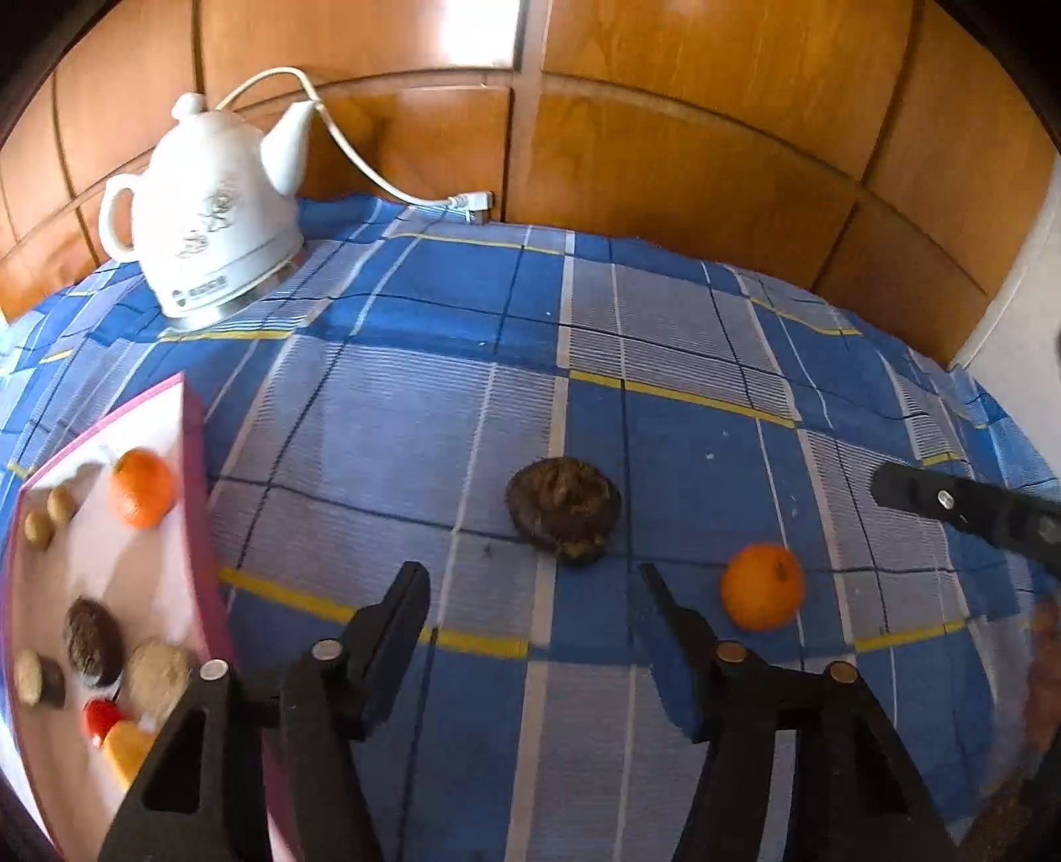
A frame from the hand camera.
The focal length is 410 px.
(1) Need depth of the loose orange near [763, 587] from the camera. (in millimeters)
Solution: Around 142 millimeters
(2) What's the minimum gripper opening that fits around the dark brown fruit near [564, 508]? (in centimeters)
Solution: Around 4.8 centimeters
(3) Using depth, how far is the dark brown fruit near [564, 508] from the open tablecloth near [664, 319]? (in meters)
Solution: Around 0.200 meters
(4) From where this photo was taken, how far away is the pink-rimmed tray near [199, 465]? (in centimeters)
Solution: Around 16.3 centimeters
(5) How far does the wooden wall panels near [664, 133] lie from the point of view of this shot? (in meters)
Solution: Around 0.281 meters
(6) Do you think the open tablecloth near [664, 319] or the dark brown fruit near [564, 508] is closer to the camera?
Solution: The dark brown fruit
